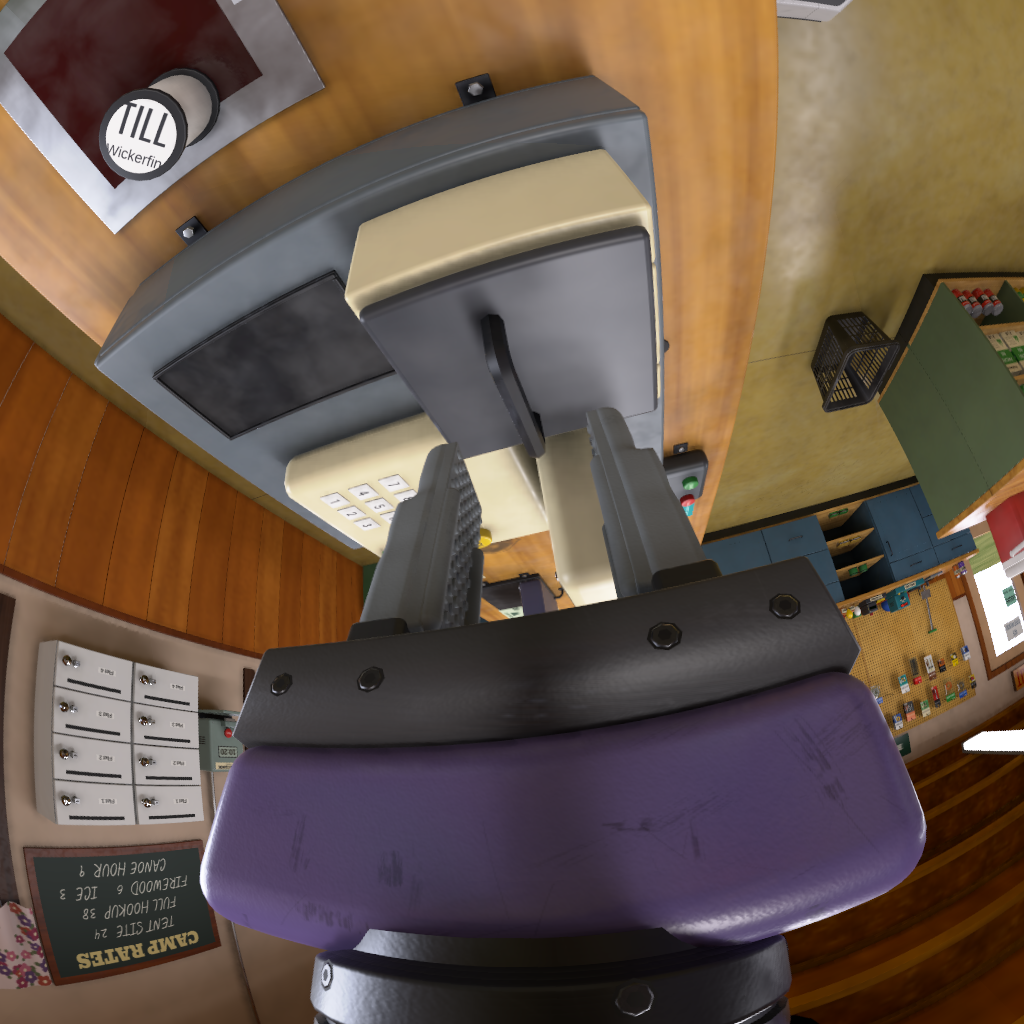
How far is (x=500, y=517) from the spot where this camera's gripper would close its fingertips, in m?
0.289

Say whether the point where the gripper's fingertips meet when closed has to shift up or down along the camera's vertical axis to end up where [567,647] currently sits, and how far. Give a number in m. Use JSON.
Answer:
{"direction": "down", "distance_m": 0.035}

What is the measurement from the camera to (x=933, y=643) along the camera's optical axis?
9.875ft

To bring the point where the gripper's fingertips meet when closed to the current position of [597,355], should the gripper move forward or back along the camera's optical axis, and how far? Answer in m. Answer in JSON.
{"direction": "forward", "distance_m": 0.055}

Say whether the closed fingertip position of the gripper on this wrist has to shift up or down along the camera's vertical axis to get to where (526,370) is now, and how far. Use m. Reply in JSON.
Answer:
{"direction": "up", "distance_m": 0.050}

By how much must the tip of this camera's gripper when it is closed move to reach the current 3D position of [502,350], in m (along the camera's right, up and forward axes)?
(-0.010, 0.045, 0.018)

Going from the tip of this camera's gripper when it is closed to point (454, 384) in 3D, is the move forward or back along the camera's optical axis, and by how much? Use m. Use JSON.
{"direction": "forward", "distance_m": 0.061}

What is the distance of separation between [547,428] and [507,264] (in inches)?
4.27

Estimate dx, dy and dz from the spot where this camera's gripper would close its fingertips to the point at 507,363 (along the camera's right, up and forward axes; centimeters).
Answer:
(-0.8, 4.0, 1.9)

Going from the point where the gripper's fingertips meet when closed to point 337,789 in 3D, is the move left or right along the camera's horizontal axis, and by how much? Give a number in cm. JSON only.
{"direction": "left", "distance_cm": 2.9}

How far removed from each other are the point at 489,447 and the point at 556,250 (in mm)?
128

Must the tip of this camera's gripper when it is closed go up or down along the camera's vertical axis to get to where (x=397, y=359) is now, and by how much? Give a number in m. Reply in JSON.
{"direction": "up", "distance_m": 0.050}

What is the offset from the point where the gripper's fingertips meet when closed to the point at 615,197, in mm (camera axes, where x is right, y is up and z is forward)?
(35, 109, 2)

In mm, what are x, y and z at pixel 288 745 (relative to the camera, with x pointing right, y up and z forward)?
(-34, -36, 61)

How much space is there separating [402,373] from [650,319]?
0.113 meters

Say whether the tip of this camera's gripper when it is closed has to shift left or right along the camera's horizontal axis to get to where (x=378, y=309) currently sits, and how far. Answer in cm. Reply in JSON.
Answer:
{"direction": "left", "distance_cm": 5.9}

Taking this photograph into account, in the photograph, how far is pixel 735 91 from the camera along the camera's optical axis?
20.7 cm

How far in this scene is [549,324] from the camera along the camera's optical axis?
18.7 centimetres

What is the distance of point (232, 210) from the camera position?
0.250 m

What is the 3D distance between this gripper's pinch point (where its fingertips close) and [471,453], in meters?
0.120
